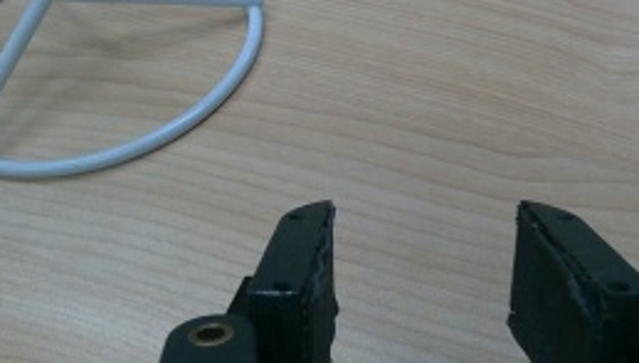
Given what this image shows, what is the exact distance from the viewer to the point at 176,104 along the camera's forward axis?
0.20m

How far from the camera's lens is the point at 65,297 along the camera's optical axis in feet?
0.53

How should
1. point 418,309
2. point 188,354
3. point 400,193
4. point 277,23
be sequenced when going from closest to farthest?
point 188,354, point 418,309, point 400,193, point 277,23

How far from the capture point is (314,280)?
0.259 feet

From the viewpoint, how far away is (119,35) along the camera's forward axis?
0.23 meters

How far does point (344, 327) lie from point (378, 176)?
5.2 centimetres

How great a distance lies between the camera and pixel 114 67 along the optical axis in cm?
22.2

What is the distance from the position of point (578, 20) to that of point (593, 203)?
89 mm

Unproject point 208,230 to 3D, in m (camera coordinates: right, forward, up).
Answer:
(-0.033, 0.169, -0.015)

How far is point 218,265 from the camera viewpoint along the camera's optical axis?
16.1 cm

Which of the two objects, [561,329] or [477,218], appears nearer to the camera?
[561,329]

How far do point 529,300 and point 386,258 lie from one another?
0.221 feet

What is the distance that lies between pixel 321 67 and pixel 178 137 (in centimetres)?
5.8

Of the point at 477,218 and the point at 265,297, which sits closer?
the point at 265,297

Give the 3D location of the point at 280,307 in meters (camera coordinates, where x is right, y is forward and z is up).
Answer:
(-0.005, 0.072, -0.017)

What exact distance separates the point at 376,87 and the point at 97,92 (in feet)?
0.34

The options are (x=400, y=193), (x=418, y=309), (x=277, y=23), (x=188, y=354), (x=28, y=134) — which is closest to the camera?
(x=188, y=354)

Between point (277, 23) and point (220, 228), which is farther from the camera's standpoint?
point (277, 23)

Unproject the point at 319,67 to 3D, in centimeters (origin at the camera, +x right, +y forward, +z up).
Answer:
(0.1, 20.7, 4.3)

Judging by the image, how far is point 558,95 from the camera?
184mm

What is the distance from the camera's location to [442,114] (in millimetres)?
185

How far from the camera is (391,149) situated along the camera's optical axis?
17.9 cm

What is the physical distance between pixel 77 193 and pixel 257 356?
0.440 ft
